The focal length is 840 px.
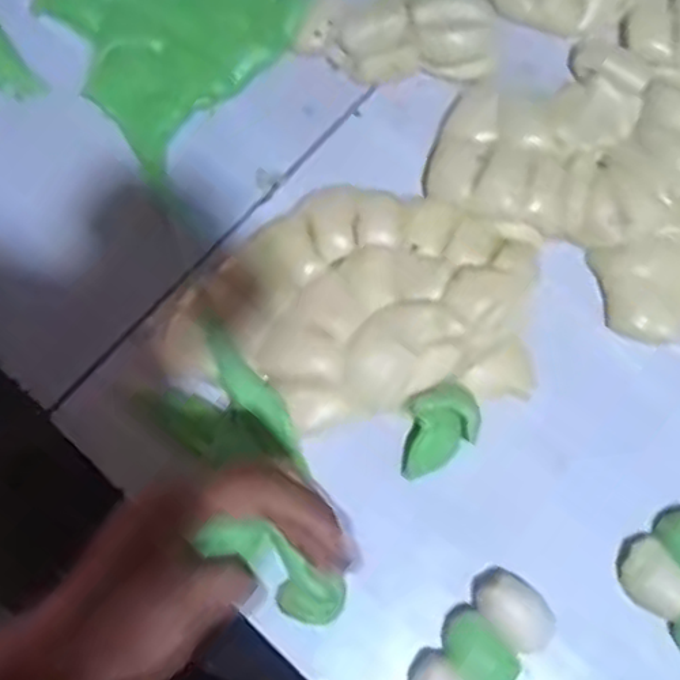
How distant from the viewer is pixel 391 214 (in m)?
0.521

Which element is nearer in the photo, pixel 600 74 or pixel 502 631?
pixel 502 631

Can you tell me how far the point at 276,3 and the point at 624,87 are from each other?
0.237m

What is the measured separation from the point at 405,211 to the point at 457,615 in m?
0.236

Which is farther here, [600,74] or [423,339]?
[600,74]

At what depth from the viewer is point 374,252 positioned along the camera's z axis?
511 mm

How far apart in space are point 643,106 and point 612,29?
0.062 metres

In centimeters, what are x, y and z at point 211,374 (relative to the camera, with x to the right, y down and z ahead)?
(-7.6, 2.0, 50.0)

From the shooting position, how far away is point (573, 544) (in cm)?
49.2

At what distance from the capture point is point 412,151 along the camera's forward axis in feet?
1.768

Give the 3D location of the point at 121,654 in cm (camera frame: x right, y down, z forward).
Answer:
(-8.0, 11.5, 31.6)

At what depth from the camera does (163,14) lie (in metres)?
0.551

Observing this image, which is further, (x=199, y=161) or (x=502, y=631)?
(x=199, y=161)

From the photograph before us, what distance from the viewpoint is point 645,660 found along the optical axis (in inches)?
18.71

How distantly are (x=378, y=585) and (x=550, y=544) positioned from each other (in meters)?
0.100

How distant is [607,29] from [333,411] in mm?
313

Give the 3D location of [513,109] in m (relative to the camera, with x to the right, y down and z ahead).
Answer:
(0.111, -0.148, 0.536)

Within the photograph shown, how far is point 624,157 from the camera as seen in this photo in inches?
20.84

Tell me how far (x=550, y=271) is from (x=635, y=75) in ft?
0.488

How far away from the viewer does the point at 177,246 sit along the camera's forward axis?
532 millimetres

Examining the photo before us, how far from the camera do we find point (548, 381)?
0.506m
